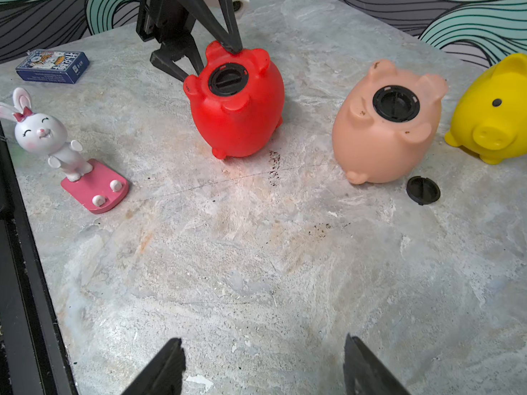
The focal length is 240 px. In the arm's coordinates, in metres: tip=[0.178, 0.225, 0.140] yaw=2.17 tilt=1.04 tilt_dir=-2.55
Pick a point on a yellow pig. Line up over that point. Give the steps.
Yellow pig: at (513, 108)
Spot straight below the gripper: (255, 367)
Error right in the image ≈ 0.273 m
Error up in the image ≈ 0.224 m
Image right, in the arm's axes = (cos(yaw), sin(yaw)) = (cos(2.17), sin(2.17)) = (-0.564, 0.826)
Image up, in the arm's axes = (-sin(yaw), cos(yaw)) = (-0.826, -0.564)
Move = error right * image right + error up * image up = 0.273 * (-0.564, 0.826) + 0.224 * (-0.826, -0.564) = (-0.339, 0.099) m
Target = tip + move = (0.178, 0.225) + (-0.339, 0.099) = (-0.161, 0.324) m
Length of the move = sqrt((-0.339)^2 + 0.099^2) = 0.353 m
Lined up to begin with (within 0.02 m)? 0.353 >= 0.02, so no
